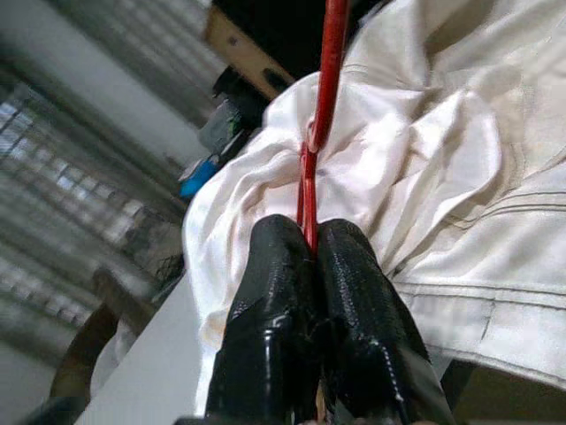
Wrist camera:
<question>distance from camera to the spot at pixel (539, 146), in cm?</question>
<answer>18.0 cm</answer>
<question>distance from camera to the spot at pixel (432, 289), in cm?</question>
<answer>16.5 cm</answer>
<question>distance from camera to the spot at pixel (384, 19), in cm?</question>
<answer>31.6 cm</answer>
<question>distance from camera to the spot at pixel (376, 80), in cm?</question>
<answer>32.1 cm</answer>
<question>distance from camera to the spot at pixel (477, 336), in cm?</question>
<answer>13.3 cm</answer>
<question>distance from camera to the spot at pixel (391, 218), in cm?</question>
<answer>20.4 cm</answer>
